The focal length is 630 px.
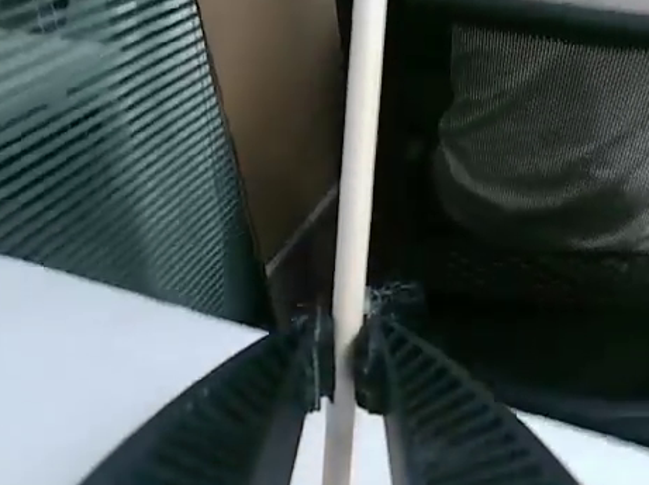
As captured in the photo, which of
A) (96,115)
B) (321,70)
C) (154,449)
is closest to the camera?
(154,449)

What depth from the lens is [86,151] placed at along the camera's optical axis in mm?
1031

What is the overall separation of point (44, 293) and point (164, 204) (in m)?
0.617

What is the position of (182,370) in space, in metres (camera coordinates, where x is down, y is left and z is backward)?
(0.098, 0.108, -0.501)

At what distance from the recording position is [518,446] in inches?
3.69

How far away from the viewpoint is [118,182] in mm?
1096

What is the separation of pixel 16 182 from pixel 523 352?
2.412ft

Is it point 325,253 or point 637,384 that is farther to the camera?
point 325,253

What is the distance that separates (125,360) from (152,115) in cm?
70.2

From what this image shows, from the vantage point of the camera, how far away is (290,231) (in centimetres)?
150.8

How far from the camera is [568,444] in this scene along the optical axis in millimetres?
428

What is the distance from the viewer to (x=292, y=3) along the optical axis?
4.257ft

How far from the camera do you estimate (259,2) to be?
3.967 ft

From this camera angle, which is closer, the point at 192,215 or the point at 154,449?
the point at 154,449

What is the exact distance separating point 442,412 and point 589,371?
0.712 meters

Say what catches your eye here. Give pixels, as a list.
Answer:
- single chopstick [362,138]

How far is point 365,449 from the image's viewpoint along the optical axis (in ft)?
1.365

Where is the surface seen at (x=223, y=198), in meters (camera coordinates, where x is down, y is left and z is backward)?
(-0.090, 0.208, -1.324)
